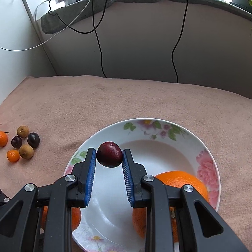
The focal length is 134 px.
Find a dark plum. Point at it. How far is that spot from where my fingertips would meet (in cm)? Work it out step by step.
Where the fingertips would meet: at (108, 155), depth ≈ 12.9 cm
Dark plum: at (109, 154), depth ≈ 11.2 cm
Forward = object depth - fingertip depth = 11.2 - 12.9 = -1.7 cm
Right of the fingertips ≈ 0.1 cm
Down from the fingertips ≈ -0.6 cm
Straight-line distance = √(forward² + right² + down²) = √((-1.7)² + 0.1² + (-0.6)²) = 1.8 cm
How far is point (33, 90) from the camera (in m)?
0.354
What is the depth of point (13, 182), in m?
0.176
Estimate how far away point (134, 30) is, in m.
0.298
